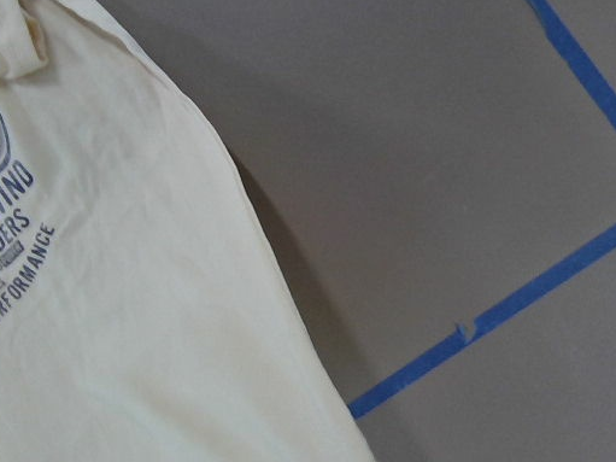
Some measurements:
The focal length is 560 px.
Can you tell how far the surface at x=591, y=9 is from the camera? About 26.6 cm.
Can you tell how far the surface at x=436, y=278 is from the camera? About 30.1 cm.
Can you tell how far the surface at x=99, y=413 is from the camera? About 34.1 cm.
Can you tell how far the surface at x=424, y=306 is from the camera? About 30.4 cm.
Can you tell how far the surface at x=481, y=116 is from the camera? About 28.4 cm.
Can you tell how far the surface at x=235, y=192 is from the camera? About 30.9 cm.
